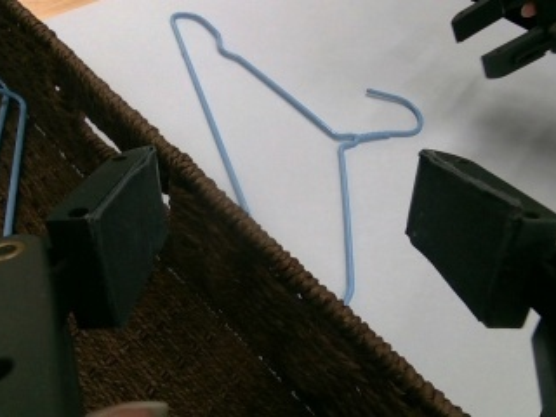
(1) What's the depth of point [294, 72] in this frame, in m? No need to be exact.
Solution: About 0.37 metres.
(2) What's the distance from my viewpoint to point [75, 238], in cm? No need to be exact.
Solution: 7 centimetres or so.
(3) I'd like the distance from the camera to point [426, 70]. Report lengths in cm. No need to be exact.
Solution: Depth: 41 centimetres.
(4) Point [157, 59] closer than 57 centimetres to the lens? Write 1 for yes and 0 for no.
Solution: 1
